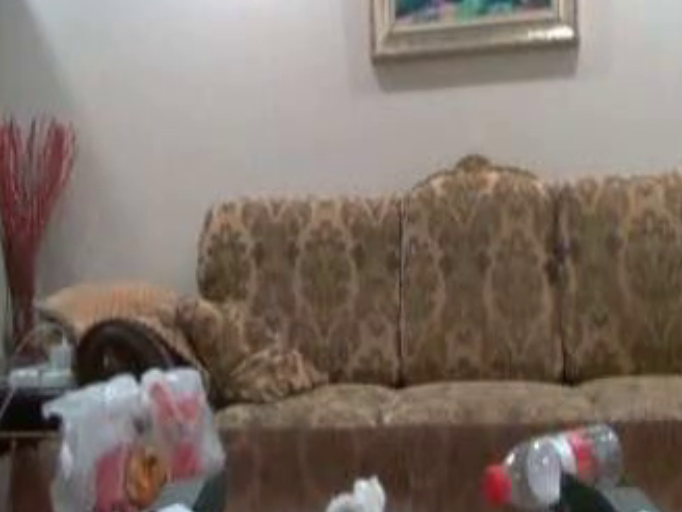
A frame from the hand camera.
From where the picture was taken, the spot at pixel [258, 494] is about 3.2 feet away.
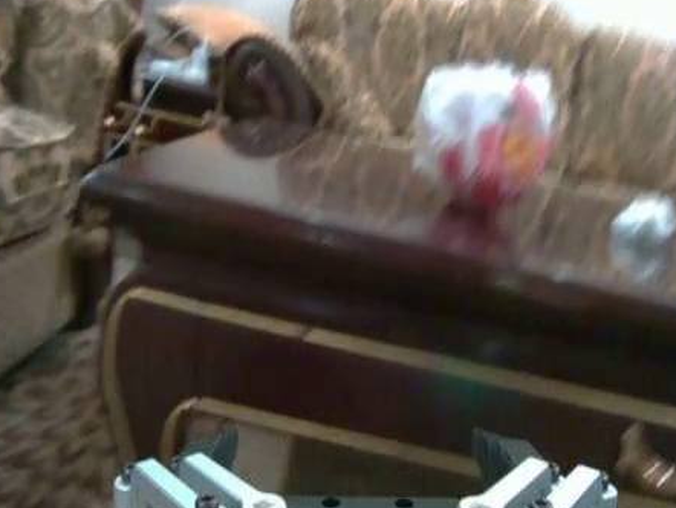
From where the picture was taken, the spot at pixel [204, 155] is about 2.4 feet away.
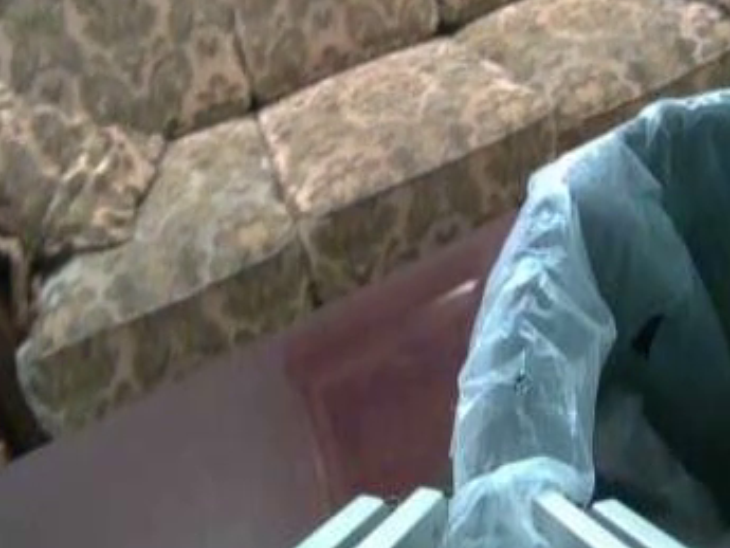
From where the picture was taken, the spot at pixel [360, 348] is about 3.1 feet away.
